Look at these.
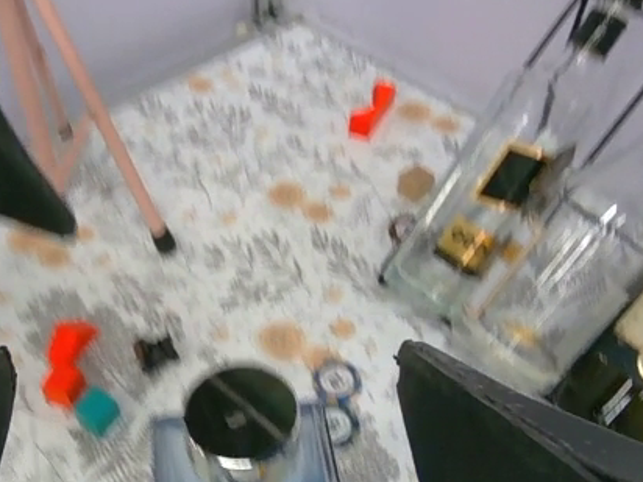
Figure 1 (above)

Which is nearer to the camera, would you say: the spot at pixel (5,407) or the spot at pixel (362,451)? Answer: spot at pixel (5,407)
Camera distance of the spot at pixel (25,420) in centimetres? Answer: 50.7
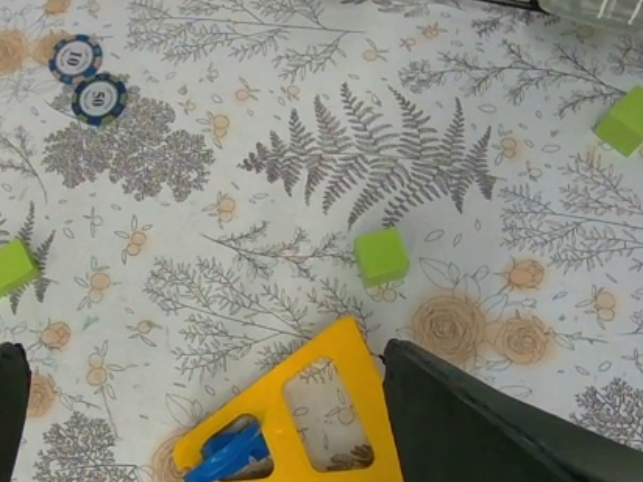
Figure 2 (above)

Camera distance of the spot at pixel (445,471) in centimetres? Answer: 11.4
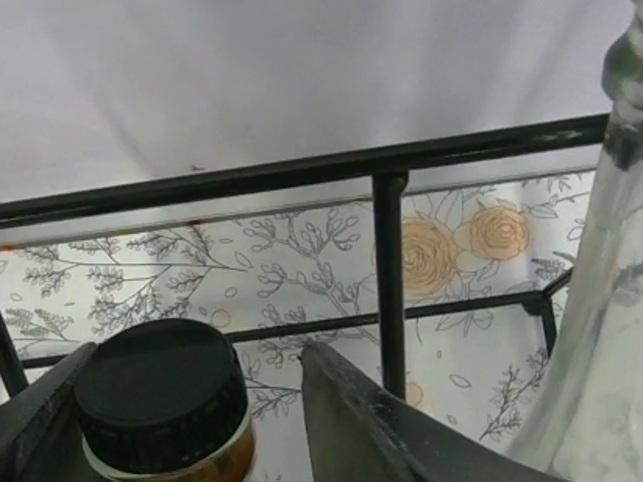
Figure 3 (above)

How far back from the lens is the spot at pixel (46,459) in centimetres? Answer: 8.7
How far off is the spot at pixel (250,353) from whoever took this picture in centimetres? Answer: 32.1
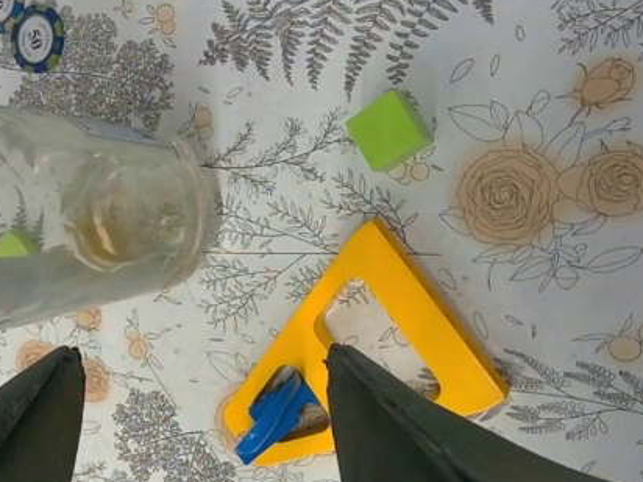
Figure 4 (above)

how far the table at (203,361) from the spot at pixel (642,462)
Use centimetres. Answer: 20.6
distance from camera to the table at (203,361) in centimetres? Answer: 36.1
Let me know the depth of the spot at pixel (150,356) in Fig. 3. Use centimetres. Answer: 11.3
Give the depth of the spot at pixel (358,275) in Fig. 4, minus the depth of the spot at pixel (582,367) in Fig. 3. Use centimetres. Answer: 18.8
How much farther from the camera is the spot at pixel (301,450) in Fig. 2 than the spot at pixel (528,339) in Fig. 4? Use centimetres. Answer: 6.2
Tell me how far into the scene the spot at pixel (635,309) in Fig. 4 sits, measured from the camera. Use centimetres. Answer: 29.3
